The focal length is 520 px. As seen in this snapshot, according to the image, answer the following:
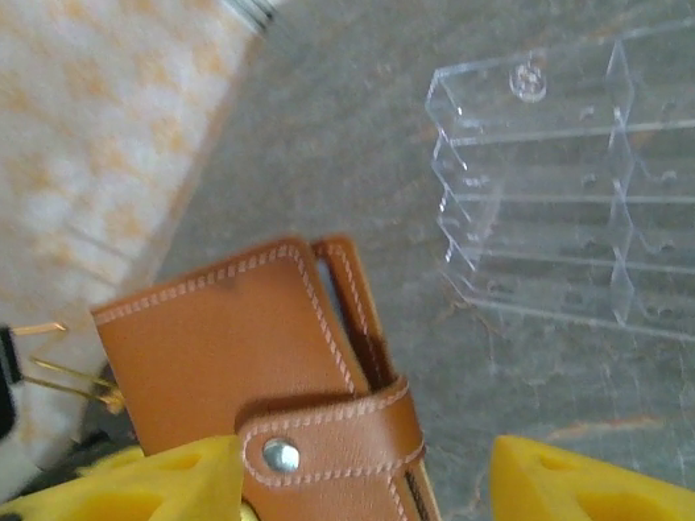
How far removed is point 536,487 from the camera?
0.229ft

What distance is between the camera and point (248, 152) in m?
0.63

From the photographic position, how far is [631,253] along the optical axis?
27.1 centimetres

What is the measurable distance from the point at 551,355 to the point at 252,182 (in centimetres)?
40.8

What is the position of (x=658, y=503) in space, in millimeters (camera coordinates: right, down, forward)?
(41, 32, 66)

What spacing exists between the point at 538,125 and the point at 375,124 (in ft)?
0.79

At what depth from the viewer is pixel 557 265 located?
0.30 m

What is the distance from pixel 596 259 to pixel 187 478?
0.27 m

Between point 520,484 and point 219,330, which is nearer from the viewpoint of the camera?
point 520,484

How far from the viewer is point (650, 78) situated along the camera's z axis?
21.7cm

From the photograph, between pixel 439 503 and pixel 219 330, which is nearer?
pixel 219 330

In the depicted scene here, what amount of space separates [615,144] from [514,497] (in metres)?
0.21

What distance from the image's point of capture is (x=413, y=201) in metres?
0.40

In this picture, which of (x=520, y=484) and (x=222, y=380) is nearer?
(x=520, y=484)

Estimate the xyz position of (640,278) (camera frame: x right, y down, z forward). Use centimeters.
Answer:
(15.4, 1.0, 26.3)

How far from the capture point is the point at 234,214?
0.59m

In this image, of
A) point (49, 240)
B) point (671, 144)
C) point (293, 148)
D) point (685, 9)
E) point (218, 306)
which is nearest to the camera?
point (218, 306)

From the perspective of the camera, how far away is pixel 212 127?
0.81 metres

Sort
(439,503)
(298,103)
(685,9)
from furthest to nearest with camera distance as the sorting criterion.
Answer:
(298,103)
(685,9)
(439,503)

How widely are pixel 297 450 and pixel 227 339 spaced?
34 millimetres

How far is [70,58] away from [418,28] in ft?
1.48

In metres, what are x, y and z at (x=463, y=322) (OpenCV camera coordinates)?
(0.074, 0.039, 0.325)

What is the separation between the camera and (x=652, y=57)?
8.38 inches
